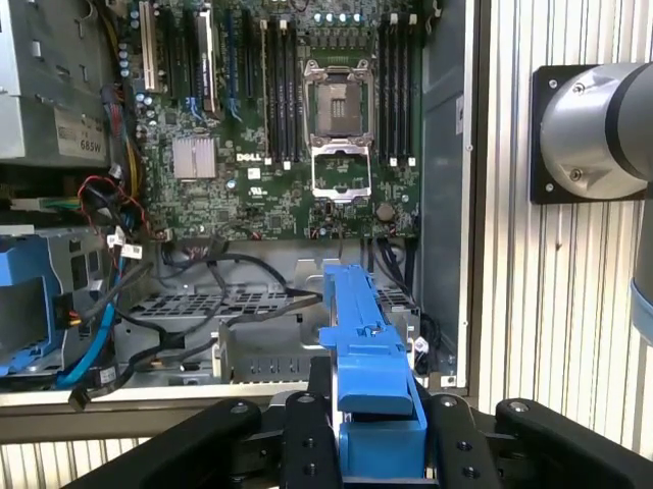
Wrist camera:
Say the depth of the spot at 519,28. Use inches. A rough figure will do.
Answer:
about 18 in
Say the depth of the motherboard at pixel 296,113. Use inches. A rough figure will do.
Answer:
about 17 in
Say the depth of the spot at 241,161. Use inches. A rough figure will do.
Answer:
about 18 in
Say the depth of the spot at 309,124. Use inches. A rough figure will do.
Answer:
about 18 in
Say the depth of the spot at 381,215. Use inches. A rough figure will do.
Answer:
about 18 in
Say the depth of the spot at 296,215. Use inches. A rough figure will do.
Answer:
about 18 in
